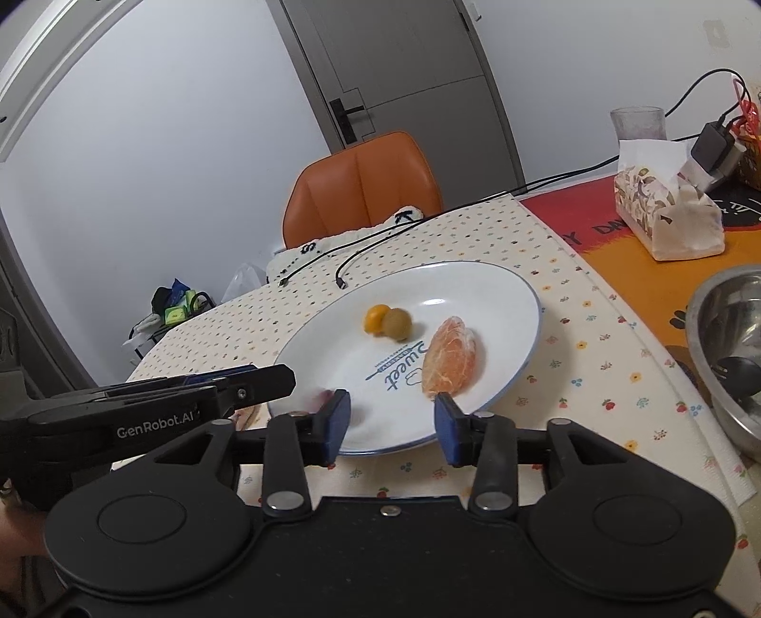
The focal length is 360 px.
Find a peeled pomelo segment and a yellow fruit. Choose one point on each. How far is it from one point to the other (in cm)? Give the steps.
Peeled pomelo segment: at (450, 357), depth: about 23.0 cm
Yellow fruit: at (374, 318), depth: about 30.0 cm
Gap across the image: about 5.9 cm
Depth gap = 30.0 - 23.0 = 7.0 cm
Total distance = sqrt(gap across the image^2 + depth gap^2) = sqrt(5.9^2 + 7.0^2) = 9.2 cm
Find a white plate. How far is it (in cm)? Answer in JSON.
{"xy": [328, 352], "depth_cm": 30.9}
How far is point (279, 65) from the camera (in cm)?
136.9
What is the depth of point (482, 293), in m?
0.282
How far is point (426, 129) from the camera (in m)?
1.569
